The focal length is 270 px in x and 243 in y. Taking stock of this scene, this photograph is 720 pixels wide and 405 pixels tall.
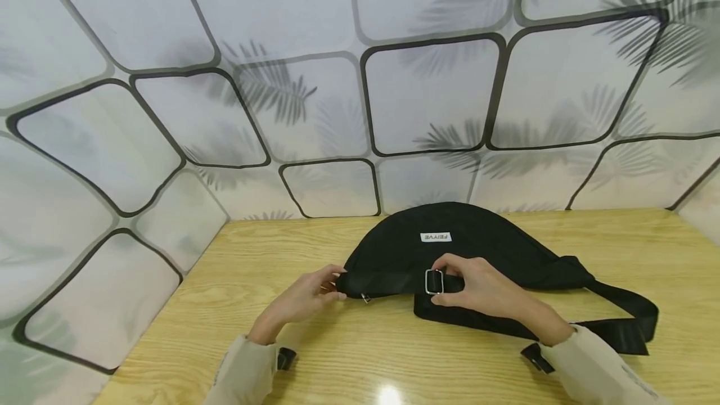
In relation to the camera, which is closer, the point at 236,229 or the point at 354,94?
the point at 354,94

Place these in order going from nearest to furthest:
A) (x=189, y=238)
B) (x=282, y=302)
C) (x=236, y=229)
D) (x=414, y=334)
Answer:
(x=282, y=302) < (x=414, y=334) < (x=189, y=238) < (x=236, y=229)

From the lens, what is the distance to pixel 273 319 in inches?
13.81

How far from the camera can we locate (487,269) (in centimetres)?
34.7

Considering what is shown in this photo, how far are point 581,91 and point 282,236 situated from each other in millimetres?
615

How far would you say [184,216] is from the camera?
563 millimetres

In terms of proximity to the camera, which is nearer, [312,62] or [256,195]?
[312,62]

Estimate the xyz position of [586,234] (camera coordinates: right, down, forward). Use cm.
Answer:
(43.6, 6.8, 51.7)

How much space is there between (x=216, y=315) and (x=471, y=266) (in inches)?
17.12

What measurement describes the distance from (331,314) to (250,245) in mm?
275

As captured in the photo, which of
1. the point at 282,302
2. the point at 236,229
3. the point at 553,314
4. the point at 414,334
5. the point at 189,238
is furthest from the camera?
the point at 236,229

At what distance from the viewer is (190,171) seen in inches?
22.31

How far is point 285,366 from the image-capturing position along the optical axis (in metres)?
0.37

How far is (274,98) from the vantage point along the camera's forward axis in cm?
43.1

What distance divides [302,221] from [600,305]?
58.3cm

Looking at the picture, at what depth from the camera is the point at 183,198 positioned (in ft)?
1.84

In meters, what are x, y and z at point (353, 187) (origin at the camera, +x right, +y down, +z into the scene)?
(-0.012, -0.033, 0.576)

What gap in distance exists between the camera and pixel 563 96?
397 mm

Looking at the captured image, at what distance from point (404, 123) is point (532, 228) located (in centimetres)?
35.4

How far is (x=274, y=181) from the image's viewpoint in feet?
1.86

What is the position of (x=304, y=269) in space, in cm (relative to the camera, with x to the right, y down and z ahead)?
(-10.9, 15.0, 54.1)

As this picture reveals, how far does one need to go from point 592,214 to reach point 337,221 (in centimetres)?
54.2
